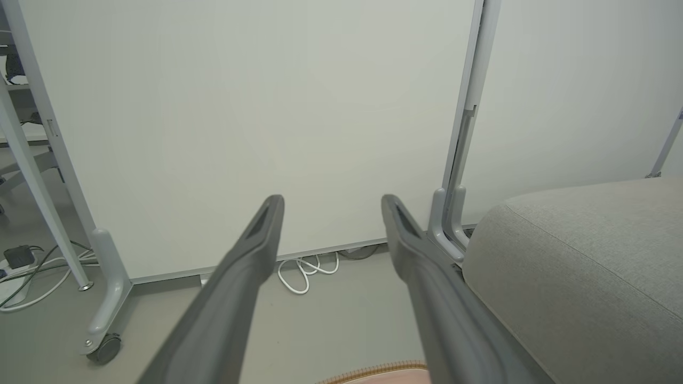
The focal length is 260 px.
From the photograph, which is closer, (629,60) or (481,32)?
(481,32)

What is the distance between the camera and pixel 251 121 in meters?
0.621

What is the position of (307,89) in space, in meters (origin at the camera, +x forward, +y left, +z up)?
(0.624, 0.084, 0.229)

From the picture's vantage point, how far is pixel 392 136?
0.733 metres

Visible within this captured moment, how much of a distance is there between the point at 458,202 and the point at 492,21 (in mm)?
546

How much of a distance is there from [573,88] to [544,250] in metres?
0.690

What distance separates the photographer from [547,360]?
43.6 cm

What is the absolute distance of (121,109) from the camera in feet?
1.772

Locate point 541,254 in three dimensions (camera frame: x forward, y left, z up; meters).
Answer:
(0.456, -0.358, -0.126)

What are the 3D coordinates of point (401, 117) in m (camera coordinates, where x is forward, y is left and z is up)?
(0.717, -0.164, 0.186)

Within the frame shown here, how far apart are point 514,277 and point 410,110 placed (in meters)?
0.467

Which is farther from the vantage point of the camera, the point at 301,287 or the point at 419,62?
the point at 301,287

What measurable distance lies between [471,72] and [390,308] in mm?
703

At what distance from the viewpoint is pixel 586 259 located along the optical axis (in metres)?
0.400

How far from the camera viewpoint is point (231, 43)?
0.547m

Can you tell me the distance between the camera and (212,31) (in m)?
0.529

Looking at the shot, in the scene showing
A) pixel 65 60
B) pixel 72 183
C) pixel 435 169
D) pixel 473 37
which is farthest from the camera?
pixel 435 169

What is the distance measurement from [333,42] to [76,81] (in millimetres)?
545

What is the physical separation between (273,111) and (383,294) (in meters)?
0.596

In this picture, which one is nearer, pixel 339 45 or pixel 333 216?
pixel 339 45

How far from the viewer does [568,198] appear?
544mm

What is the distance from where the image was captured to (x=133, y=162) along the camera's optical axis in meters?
0.588

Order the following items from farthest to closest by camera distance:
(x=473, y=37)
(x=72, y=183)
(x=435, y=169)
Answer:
(x=435, y=169) → (x=473, y=37) → (x=72, y=183)
